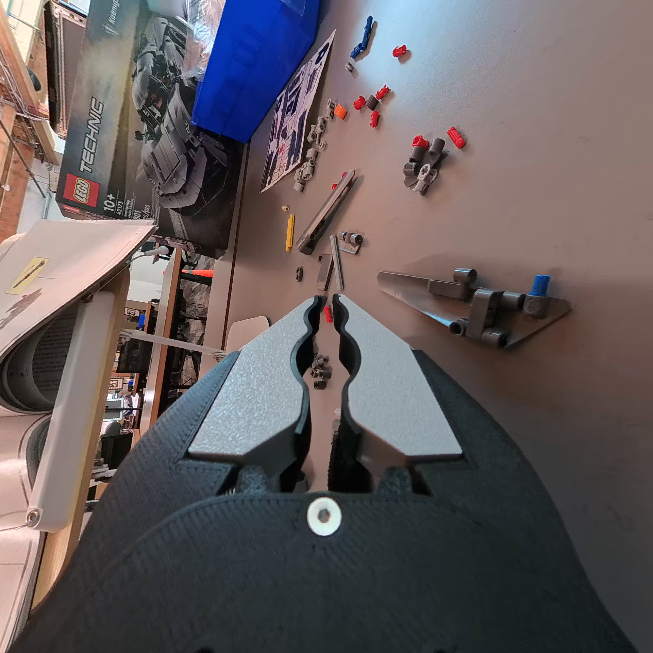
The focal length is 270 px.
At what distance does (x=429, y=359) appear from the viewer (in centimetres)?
9.1

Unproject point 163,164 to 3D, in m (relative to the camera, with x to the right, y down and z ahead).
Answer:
(-0.295, -0.293, 0.496)

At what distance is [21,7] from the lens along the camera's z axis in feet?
15.672

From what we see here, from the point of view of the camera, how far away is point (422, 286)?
0.160 metres

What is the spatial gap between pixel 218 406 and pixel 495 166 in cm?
16.6

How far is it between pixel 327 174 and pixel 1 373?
1.054 ft

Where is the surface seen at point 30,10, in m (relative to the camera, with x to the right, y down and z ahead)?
(-5.256, -5.606, 4.864)

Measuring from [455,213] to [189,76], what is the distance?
0.553 m

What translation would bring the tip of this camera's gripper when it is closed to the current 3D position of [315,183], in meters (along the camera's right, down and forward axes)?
(-0.012, -0.138, 0.141)

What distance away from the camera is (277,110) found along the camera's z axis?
0.421 meters

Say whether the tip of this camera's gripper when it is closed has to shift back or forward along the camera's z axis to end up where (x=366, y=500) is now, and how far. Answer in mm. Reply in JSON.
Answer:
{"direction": "back", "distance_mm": 100}

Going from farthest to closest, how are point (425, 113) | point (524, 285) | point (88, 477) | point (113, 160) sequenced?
point (113, 160) > point (88, 477) > point (425, 113) > point (524, 285)

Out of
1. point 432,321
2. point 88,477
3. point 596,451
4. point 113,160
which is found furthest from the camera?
point 113,160

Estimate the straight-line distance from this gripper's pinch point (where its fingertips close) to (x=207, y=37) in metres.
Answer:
0.522

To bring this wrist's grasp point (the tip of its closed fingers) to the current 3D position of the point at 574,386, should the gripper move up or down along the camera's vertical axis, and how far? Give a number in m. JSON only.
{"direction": "down", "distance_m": 0.038}

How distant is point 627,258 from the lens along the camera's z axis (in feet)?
0.313

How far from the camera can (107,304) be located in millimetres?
286

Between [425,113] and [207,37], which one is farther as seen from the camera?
[207,37]

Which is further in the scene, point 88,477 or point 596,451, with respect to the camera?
point 88,477

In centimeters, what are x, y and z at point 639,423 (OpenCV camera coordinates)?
(10.1, 3.1, 8.8)

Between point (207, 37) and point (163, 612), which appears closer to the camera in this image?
point (163, 612)

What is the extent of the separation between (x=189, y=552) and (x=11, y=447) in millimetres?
308

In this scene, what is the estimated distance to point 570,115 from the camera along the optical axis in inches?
4.51

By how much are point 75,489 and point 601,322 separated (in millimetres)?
372

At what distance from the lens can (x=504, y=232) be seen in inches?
5.11

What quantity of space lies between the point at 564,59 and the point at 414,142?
0.073 m

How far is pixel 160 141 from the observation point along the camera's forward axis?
490 mm
